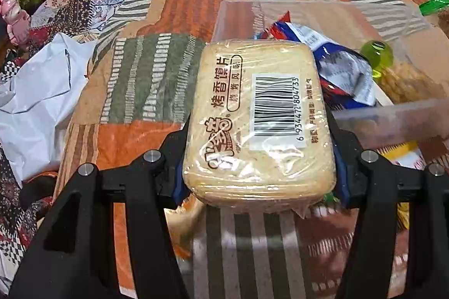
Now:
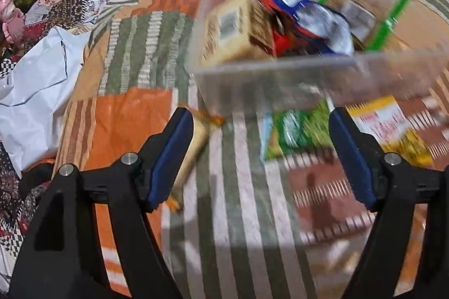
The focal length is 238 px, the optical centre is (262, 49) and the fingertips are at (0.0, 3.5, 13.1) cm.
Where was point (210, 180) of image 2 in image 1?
[221, 228]
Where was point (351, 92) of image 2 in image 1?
[374, 137]
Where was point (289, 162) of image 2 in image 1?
[305, 212]
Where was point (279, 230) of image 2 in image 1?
[291, 279]
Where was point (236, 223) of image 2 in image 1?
[248, 270]
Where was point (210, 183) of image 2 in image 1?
[221, 231]
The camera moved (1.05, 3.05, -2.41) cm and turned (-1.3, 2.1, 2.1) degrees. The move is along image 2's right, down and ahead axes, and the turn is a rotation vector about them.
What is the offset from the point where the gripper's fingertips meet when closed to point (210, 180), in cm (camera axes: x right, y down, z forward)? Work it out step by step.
Same point in image 1: (221, 228)
Lens distortion: too large to triangulate
Depth ≈ 17.5 cm
Right of the camera ≈ -4.4 cm
Down from the camera ≈ 11.0 cm
From the fingertips = (right, down, depth) - fingertips = (-4.4, 11.0, 17.5) - (0.0, 3.5, 13.1) = (-4.4, 7.5, 4.4) cm
Between the fingers? no
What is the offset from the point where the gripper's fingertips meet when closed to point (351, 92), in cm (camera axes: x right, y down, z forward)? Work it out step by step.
Same point in image 1: (374, 137)
Lens distortion: too large to triangulate
Depth ≈ 21.3 cm
Right of the camera ≈ 8.4 cm
Down from the camera ≈ 4.1 cm
From the fingertips = (right, down, depth) - fingertips = (8.4, 4.1, 21.3) - (0.0, 3.5, 13.1) = (8.4, 0.6, 8.2) cm
Between the fingers? no
